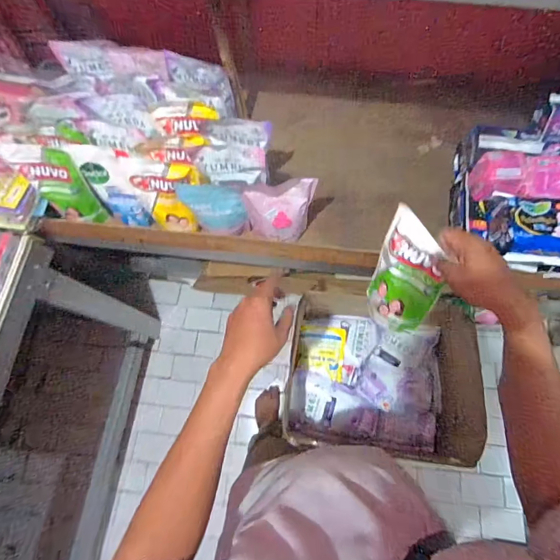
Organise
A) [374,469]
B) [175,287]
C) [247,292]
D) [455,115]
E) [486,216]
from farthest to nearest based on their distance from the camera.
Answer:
1. [175,287]
2. [247,292]
3. [455,115]
4. [486,216]
5. [374,469]

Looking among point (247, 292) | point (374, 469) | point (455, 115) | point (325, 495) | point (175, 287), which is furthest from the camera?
point (175, 287)

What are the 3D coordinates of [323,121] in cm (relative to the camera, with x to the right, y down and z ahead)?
(10.7, -38.0, 84.2)

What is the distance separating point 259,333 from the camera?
0.472 metres

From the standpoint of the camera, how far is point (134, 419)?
140.7 centimetres

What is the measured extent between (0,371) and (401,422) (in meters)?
0.839

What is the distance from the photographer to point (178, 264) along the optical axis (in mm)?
1509

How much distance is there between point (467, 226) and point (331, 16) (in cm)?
52.0

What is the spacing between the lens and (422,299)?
1.727 feet

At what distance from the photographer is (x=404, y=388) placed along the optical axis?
84.3 cm

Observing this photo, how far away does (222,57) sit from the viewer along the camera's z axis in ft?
2.210

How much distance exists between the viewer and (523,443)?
41.8cm

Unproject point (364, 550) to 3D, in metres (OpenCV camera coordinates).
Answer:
(0.073, 0.227, 0.320)

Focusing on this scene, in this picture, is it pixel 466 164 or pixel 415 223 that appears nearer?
pixel 415 223

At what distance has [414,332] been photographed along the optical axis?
87.0 cm

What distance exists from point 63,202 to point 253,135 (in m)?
0.385

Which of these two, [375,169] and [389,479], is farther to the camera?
[375,169]

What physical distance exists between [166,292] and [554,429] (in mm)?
1373

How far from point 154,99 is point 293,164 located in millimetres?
326

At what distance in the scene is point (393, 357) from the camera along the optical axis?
864 mm

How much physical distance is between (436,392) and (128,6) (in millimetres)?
1085

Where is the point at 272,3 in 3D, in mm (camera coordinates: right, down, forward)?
(-13, -579, 731)

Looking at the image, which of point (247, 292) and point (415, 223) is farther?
point (247, 292)
